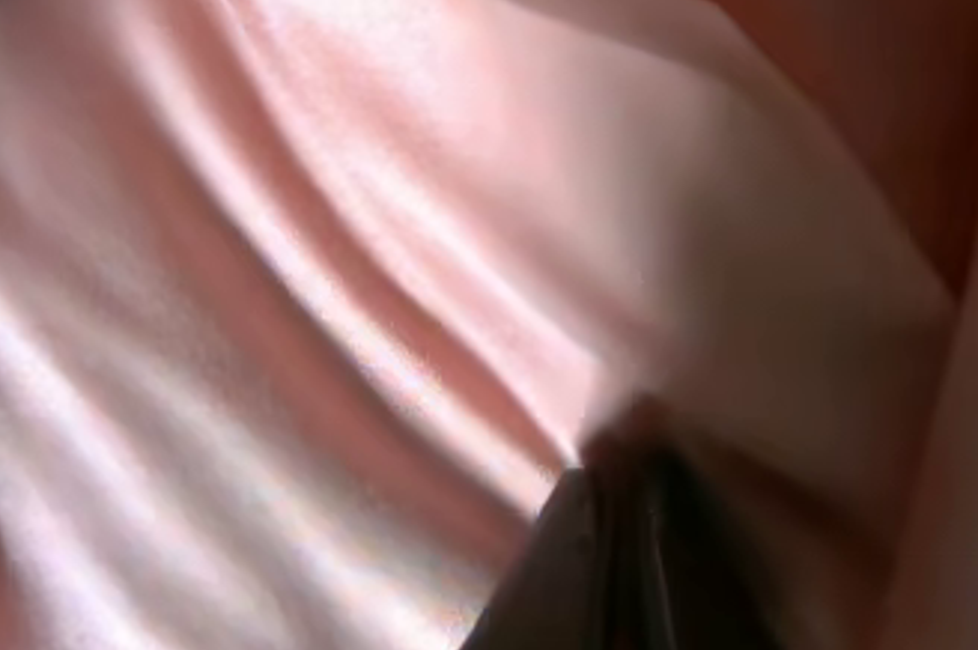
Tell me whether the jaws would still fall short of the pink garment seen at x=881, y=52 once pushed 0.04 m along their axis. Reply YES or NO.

NO.

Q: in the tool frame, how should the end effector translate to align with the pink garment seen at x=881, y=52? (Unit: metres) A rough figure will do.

right 0.03; up 0.04

